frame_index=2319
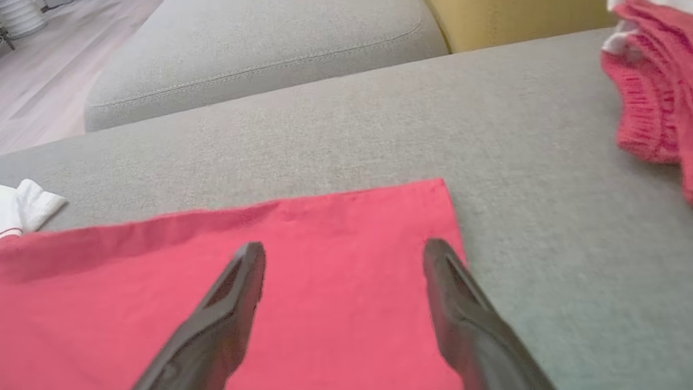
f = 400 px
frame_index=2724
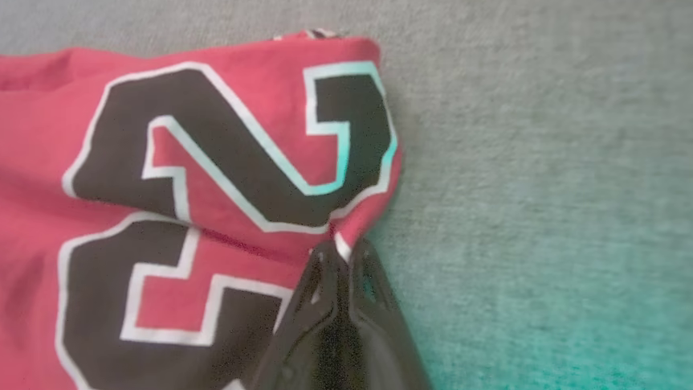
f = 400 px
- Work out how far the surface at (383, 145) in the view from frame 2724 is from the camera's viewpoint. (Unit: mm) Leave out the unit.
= 94
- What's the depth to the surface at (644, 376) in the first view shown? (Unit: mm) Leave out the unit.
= 139
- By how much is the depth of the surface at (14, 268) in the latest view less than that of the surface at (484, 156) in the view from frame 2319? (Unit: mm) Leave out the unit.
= 141
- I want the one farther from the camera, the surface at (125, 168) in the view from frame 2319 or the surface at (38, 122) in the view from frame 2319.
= surface at (38, 122) in the view from frame 2319
